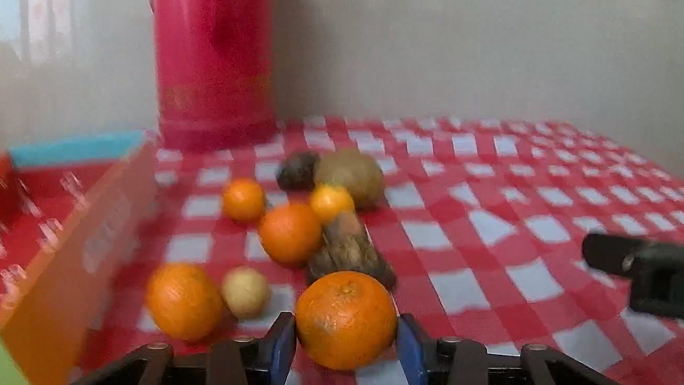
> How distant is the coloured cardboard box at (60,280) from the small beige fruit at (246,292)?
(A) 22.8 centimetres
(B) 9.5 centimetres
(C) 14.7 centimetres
(B) 9.5 centimetres
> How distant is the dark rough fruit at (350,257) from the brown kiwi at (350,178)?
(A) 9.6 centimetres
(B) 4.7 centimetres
(A) 9.6 centimetres
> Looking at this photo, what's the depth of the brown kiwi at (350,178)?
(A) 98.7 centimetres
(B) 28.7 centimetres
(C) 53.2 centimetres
(B) 28.7 centimetres
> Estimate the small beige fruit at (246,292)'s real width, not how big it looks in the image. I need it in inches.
0.9 inches
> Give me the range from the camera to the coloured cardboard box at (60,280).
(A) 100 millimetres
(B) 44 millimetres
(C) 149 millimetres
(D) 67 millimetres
(C) 149 millimetres
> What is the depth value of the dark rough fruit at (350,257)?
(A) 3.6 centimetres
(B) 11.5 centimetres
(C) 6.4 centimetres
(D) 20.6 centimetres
(D) 20.6 centimetres
